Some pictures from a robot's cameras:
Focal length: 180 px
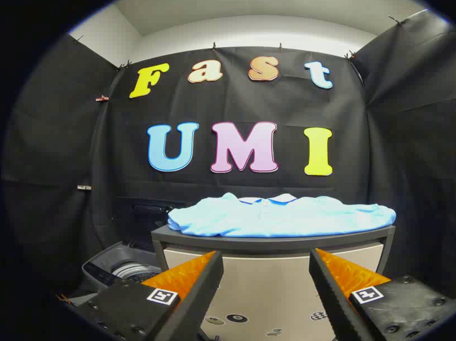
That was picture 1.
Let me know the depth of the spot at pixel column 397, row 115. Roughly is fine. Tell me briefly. Estimated at 48 centimetres.
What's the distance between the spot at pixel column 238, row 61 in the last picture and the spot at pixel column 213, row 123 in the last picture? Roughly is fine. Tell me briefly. That's roughly 41 centimetres.
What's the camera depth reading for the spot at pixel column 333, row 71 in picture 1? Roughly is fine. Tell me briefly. The depth is 66 centimetres.
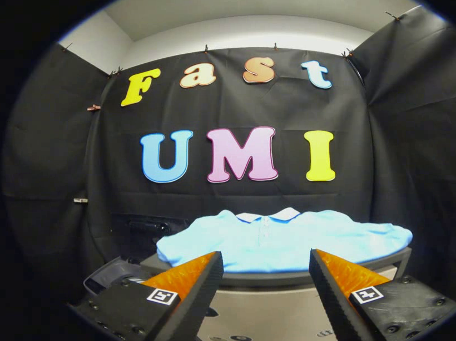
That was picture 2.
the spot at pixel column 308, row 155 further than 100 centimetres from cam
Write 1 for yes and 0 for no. 0
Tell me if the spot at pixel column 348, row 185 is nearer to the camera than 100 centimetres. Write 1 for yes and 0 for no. 1
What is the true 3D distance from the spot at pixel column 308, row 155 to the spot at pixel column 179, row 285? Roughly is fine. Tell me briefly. Estimated: 66 centimetres.
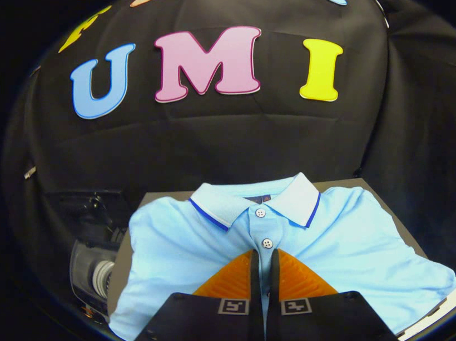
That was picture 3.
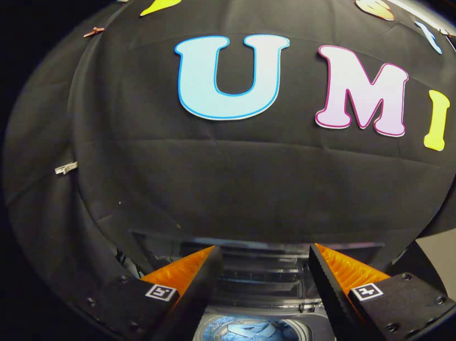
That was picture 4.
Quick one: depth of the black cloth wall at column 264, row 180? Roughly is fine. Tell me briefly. 56 centimetres.
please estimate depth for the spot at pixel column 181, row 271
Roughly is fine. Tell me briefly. I'd estimate 10 centimetres.
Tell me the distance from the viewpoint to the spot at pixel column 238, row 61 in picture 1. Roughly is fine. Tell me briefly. Around 75 centimetres.
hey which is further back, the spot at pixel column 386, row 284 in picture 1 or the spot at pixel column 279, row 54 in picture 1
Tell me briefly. The spot at pixel column 279, row 54 in picture 1 is farther.
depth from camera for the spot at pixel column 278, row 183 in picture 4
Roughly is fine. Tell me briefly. The depth is 56 centimetres.
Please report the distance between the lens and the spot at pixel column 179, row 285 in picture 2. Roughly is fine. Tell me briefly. 9 centimetres or so.
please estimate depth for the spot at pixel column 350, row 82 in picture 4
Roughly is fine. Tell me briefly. About 40 centimetres.
